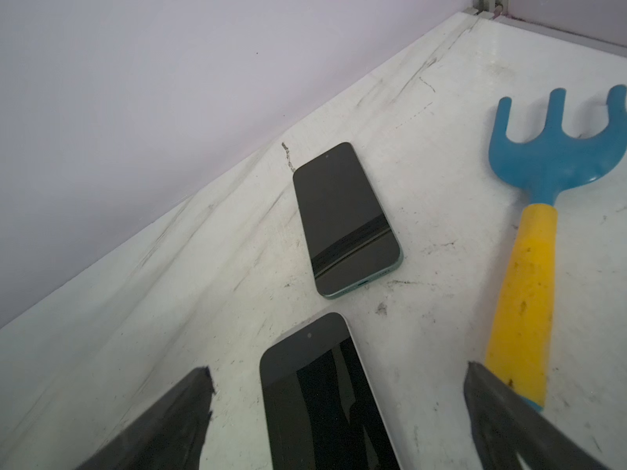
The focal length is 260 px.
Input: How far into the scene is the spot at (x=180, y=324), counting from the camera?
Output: Approx. 26.7 cm
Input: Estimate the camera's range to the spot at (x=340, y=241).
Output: Approx. 21.8 cm
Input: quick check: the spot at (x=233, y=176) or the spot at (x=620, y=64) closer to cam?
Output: The spot at (x=620, y=64)
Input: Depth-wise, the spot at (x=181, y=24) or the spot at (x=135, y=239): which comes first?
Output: The spot at (x=181, y=24)
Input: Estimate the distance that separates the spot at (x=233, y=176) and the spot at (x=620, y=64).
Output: Approx. 39.2 cm
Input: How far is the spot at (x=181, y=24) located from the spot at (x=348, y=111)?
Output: Approx. 20.0 cm
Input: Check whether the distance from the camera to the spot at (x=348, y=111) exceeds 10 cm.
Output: Yes
